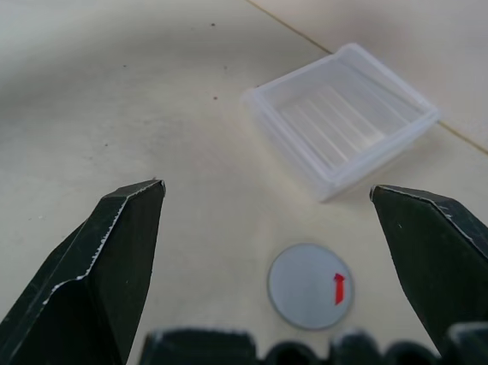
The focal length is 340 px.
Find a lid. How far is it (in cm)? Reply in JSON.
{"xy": [312, 285], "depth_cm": 18.2}
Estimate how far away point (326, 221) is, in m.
0.207
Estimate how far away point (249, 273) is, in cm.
18.6
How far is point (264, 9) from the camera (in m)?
0.337
